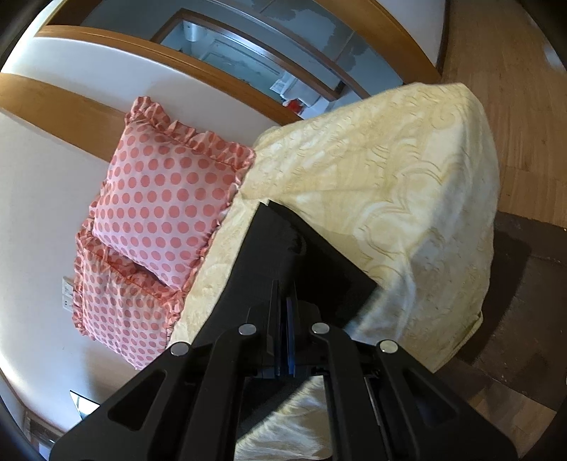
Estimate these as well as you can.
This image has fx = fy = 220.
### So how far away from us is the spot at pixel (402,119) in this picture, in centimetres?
13.2 centimetres

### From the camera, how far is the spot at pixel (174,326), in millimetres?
531 millimetres

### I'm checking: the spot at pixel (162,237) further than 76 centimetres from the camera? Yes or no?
no

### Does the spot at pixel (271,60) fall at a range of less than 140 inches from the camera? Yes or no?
yes

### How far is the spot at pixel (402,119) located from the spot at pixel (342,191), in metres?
0.076 metres

